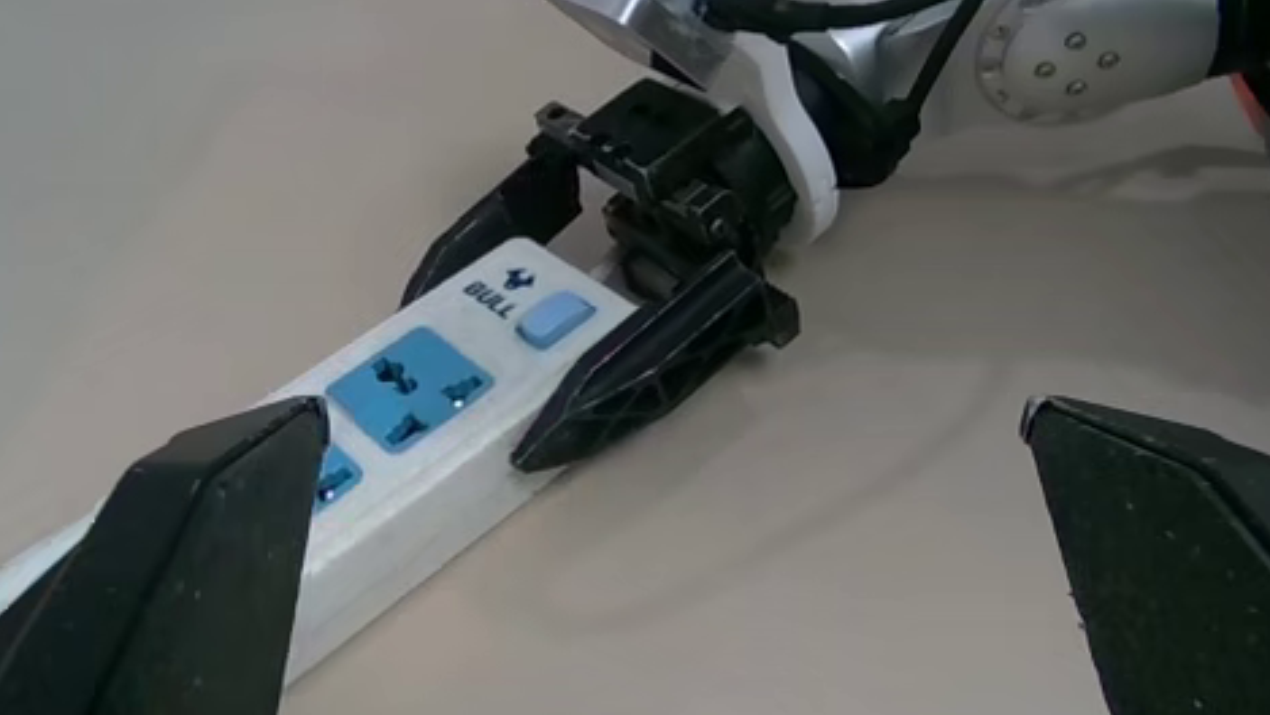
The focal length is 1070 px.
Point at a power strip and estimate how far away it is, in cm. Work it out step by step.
Pixel: (437, 391)
Edges: (347, 348), (487, 530)
Size in the image = √((487 − 347)² + (530 − 348)²) = 230 px
Actual size ≈ 6.7 cm
Distance from the camera = focal length × actual size / size in the image = 1070 × 6.7 / 230 = 31.2 cm
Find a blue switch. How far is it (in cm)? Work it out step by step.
Pixel: (561, 310)
Edges: (523, 340), (579, 298)
Size in the image = √((579 − 523)² + (340 − 298)²) = 70 px
Actual size ≈ 2.1 cm
Distance from the camera = focal length × actual size / size in the image = 1070 × 2.1 / 70 = 32.1 cm
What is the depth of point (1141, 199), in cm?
35.6
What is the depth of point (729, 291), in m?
0.293
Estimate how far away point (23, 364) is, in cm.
37.3
